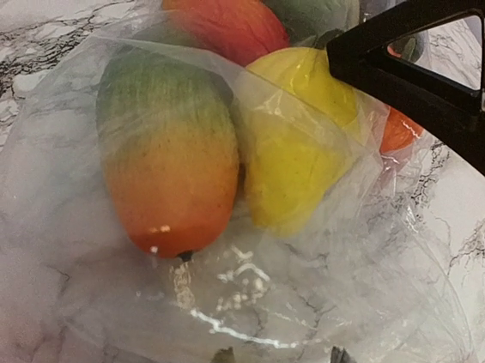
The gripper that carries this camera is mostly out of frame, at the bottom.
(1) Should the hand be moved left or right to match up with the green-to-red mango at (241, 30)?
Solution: Left for the green-to-red mango at (241, 30).
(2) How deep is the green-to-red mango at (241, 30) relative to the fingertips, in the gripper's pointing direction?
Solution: Still 3.9 inches.
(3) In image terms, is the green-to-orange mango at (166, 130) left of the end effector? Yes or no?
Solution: Yes
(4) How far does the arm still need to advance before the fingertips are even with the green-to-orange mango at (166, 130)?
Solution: Close to 1.4 inches.
